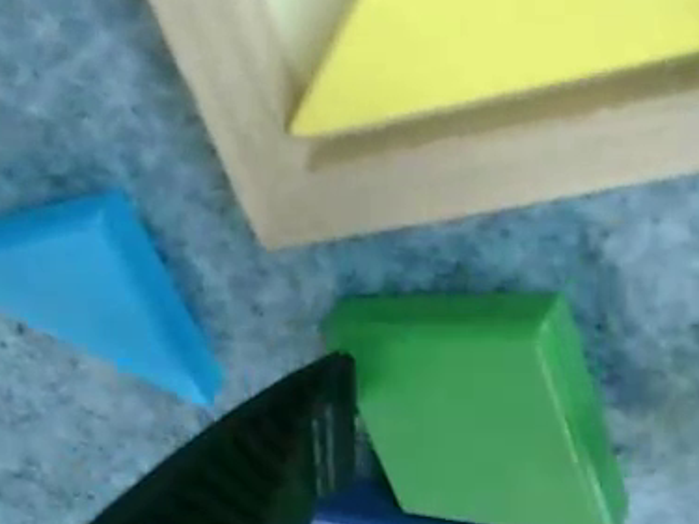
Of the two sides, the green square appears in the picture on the right.
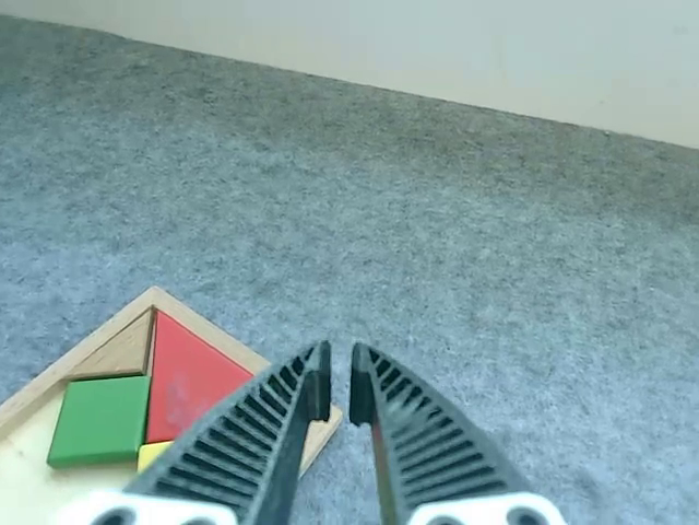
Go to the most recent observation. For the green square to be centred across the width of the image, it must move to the right.
